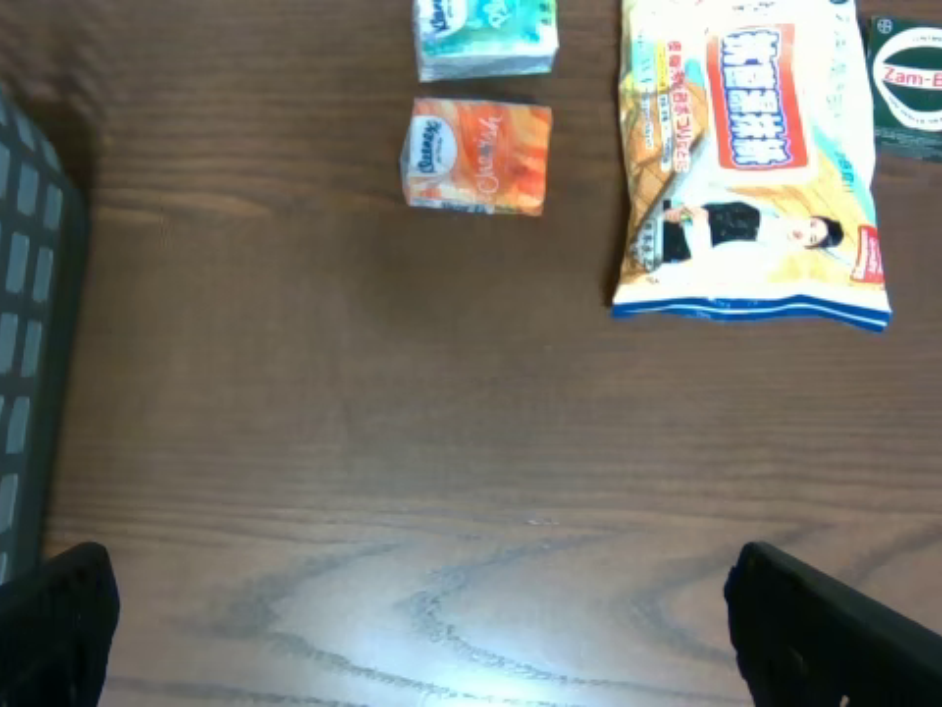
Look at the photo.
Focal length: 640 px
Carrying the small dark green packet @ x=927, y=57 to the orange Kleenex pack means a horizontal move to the left in the frame.
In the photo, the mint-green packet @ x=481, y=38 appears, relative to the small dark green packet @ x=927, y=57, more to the left.
